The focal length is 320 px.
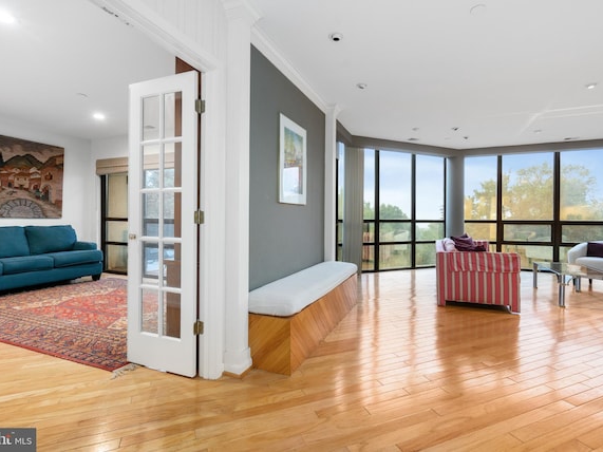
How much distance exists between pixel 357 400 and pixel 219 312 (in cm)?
104

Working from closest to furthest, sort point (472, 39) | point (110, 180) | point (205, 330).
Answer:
1. point (205, 330)
2. point (472, 39)
3. point (110, 180)

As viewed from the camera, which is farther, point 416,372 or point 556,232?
point 556,232

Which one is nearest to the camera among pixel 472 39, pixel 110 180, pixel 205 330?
pixel 205 330

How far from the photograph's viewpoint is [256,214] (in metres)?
2.67

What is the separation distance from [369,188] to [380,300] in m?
2.88

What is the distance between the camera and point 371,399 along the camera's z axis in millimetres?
1955

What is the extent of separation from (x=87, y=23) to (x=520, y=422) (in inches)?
159

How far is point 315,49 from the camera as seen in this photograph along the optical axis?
290 cm

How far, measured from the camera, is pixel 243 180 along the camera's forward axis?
2269mm

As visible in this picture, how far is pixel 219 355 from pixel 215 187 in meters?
1.15

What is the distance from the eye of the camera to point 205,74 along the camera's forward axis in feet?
7.05

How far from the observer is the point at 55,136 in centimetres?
567

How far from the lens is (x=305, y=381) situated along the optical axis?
216cm

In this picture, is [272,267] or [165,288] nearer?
[165,288]

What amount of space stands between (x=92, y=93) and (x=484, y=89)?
15.6 ft

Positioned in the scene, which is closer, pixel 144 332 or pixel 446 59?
pixel 144 332

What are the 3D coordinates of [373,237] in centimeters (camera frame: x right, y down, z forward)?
(146, 23, 657)

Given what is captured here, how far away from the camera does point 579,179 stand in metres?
6.47

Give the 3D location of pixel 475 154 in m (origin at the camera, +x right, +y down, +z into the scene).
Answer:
(3.72, -1.52, 6.89)

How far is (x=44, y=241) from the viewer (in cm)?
513

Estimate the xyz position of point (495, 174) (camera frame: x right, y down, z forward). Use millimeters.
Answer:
(4245, -1120, 7058)

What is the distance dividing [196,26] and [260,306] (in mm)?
1868
